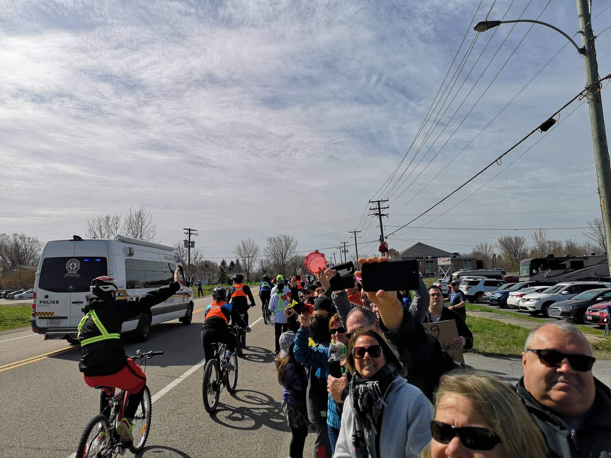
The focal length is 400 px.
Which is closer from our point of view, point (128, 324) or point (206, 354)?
point (206, 354)

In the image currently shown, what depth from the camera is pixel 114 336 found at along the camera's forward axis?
420cm

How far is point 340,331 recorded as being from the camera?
12.3 ft

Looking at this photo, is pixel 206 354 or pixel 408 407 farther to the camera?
pixel 206 354

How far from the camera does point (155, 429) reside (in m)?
5.29

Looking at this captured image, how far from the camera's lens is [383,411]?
2004mm

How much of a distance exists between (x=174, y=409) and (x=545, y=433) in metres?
5.65

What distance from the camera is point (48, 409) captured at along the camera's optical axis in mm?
6195

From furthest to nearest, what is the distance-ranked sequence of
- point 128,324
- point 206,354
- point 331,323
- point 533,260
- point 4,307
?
point 533,260 → point 4,307 → point 128,324 → point 206,354 → point 331,323

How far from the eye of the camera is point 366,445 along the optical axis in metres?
2.02

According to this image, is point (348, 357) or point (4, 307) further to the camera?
point (4, 307)

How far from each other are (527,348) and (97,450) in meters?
4.01

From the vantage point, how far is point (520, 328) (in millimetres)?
13938

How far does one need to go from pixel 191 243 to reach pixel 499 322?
51.2 meters

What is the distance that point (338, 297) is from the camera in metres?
4.05

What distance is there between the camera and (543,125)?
959cm

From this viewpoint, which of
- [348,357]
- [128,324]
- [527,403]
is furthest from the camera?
[128,324]

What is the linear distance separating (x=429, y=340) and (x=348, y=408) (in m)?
0.58

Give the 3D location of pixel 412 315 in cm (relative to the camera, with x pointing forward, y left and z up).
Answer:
(250, -67, -54)

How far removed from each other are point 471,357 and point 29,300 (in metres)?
52.7

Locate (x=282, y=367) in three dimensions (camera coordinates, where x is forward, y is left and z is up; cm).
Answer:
(400, 23, -138)

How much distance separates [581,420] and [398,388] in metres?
0.78

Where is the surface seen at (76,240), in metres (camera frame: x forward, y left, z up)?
(11.42, 6.50, -0.33)
